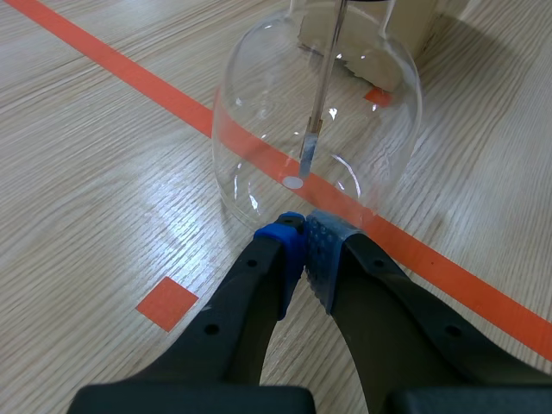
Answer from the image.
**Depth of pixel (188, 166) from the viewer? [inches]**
Approximately 7.8 inches.

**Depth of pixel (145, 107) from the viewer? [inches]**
Approximately 8.7 inches.

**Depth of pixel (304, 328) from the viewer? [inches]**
Approximately 6.1 inches.

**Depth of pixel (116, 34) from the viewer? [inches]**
Approximately 10.4 inches.

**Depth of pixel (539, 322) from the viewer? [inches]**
Approximately 6.6 inches.

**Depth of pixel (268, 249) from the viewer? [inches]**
Approximately 3.8 inches.

